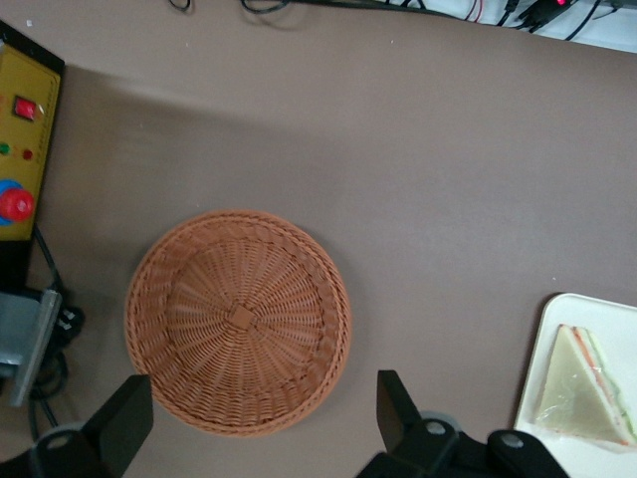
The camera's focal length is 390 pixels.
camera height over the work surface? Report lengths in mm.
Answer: 541 millimeters.
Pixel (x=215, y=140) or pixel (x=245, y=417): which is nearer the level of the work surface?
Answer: Pixel (x=215, y=140).
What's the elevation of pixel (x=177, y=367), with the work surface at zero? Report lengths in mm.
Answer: 19 millimeters.
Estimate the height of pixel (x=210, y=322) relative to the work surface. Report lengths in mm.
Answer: 16 millimeters.
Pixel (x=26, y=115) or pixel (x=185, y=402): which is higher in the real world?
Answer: Pixel (x=26, y=115).
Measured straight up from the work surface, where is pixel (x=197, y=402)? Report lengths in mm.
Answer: 34 millimeters.
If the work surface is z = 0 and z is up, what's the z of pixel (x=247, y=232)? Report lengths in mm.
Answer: 29 millimeters.
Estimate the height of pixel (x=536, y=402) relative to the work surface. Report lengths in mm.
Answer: 0 millimeters.
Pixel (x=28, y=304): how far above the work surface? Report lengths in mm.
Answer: 65 millimeters.
